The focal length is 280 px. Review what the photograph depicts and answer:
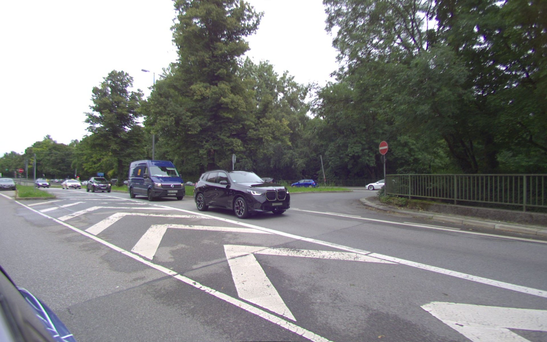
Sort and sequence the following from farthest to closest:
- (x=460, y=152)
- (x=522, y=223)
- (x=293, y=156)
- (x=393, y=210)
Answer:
(x=293, y=156), (x=460, y=152), (x=393, y=210), (x=522, y=223)

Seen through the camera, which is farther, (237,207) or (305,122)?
(305,122)

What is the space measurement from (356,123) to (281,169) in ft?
52.9

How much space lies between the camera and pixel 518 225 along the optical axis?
7.44 m

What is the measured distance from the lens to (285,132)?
23.0 m

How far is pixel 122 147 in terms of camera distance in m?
41.4

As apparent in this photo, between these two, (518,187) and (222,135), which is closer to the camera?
(518,187)

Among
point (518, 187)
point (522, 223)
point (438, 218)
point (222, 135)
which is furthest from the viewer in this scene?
point (222, 135)

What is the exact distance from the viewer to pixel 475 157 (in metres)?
17.4

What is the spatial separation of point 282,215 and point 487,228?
6.01 meters

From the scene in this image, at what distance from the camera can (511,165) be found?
57.8 feet

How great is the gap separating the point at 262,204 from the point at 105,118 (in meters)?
35.0

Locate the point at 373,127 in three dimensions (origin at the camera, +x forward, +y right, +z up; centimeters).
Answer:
(4678, 1716, 679)

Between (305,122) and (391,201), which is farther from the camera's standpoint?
(305,122)

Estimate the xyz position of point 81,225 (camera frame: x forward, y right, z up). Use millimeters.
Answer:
(8676, -5737, -1657)

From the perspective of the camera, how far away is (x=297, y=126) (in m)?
59.8

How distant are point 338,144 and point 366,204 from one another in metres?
31.6

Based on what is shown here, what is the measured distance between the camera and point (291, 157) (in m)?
50.5

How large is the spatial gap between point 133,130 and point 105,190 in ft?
43.9

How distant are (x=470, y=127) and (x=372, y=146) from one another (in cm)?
2716

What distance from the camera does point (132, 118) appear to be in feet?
132

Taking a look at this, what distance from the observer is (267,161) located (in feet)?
193

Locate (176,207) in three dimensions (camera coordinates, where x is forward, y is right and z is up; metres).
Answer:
(13.71, -4.50, -1.76)
